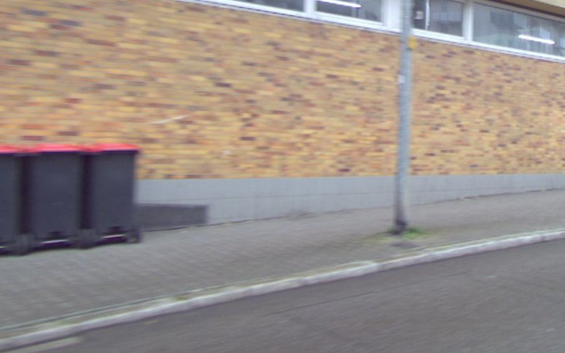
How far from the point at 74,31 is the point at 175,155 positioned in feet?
5.91

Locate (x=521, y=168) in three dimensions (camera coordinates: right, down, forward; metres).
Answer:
(4.44, -0.12, 12.37)

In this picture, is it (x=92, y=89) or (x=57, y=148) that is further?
(x=92, y=89)

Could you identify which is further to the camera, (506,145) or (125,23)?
(506,145)

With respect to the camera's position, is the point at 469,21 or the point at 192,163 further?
the point at 469,21

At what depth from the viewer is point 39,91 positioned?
7.81 meters

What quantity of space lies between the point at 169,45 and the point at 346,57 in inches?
107

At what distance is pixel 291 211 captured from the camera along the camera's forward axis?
9.67m

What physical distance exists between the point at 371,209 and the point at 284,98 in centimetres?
210

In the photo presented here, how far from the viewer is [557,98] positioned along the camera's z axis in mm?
12863

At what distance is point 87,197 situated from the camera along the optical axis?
775 cm

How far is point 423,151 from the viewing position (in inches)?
432

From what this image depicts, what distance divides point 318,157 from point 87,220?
3371mm

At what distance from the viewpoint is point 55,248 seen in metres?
7.57

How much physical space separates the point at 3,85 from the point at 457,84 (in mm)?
6926

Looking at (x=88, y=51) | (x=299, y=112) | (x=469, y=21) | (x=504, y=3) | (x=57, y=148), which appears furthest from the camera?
(x=469, y=21)

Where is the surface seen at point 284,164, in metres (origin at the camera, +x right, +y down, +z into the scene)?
(0.04, -0.16, 9.56)

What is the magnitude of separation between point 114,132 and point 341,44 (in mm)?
3518

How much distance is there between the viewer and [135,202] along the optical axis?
7820 millimetres

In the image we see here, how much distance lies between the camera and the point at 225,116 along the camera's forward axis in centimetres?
904

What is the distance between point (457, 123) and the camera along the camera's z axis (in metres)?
11.4

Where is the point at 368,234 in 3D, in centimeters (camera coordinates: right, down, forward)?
(102, 65, 807)

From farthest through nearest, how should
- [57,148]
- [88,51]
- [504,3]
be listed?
[504,3] > [88,51] > [57,148]
